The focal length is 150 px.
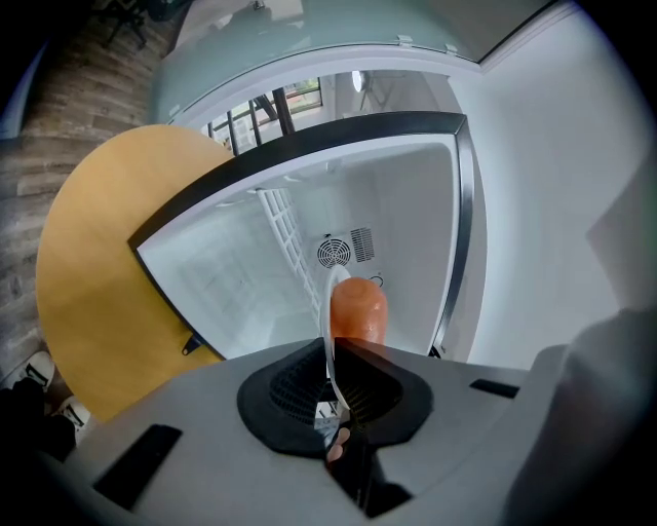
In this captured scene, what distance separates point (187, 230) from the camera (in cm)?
21.9

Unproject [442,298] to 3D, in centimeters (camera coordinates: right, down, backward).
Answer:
(15.6, 4.9, -18.3)

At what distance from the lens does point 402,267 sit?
0.976ft

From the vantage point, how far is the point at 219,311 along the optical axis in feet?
0.880

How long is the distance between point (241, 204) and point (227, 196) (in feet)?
0.719

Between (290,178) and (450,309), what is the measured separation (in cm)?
27.5

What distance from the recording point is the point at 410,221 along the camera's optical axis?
21.7 cm

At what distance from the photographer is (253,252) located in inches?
14.10

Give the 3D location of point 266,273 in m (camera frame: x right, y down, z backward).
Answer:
(-0.166, 0.028, -0.389)

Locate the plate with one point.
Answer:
(327,316)

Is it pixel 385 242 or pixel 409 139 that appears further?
pixel 385 242

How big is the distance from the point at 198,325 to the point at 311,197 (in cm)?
32.9

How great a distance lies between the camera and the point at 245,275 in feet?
1.237

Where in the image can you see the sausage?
(357,309)

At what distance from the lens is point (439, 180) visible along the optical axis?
128mm

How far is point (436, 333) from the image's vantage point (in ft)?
0.732

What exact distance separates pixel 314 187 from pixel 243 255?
236 mm

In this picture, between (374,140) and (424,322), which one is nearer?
(374,140)

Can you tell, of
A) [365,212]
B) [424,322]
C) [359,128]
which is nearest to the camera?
[359,128]
